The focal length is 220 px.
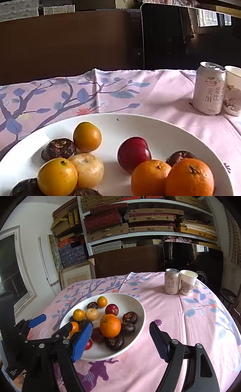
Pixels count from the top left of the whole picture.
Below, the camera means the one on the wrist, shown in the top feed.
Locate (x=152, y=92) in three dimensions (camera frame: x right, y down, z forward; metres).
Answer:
(0.071, -0.013, 0.484)

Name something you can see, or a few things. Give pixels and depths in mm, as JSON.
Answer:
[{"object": "white plate", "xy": [167, 136], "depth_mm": 298}, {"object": "big orange", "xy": [189, 184], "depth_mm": 164}, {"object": "yellow-orange citrus", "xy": [57, 177], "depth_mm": 175}]

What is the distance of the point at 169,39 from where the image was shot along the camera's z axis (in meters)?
1.100

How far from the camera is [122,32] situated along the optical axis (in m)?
1.106

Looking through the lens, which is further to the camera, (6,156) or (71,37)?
(71,37)

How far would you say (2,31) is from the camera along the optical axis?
94.7 cm

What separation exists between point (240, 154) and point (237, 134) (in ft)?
0.186

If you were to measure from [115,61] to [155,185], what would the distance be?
98.3 cm

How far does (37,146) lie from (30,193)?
0.092m

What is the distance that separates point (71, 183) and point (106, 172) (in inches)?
2.98

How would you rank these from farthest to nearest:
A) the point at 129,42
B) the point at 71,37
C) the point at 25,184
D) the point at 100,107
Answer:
the point at 129,42, the point at 71,37, the point at 100,107, the point at 25,184

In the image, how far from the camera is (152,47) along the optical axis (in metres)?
1.090

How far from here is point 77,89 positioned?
45.9 centimetres

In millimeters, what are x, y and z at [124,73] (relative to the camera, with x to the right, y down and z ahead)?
(11, -65, 586)

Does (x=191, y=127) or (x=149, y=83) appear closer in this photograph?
(x=191, y=127)

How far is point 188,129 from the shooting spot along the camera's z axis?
0.360 meters

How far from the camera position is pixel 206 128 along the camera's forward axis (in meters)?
0.368

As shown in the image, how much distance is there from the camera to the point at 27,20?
3.194 ft
